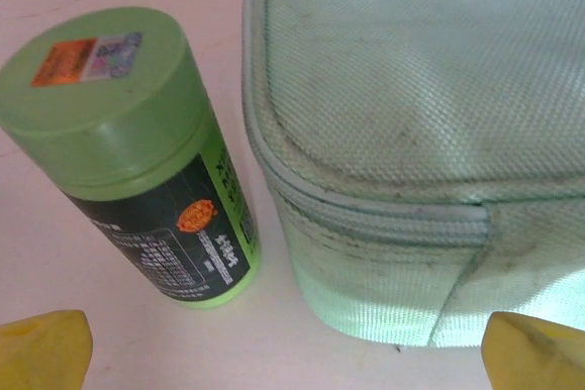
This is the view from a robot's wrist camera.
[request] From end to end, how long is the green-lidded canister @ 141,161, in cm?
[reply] 10.7 cm.
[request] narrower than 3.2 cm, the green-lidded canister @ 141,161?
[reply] No.
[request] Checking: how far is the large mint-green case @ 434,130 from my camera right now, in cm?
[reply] 8.9 cm.
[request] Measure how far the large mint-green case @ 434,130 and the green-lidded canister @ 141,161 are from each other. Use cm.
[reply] 6.9 cm.
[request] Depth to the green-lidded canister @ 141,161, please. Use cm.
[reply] 9.5 cm.
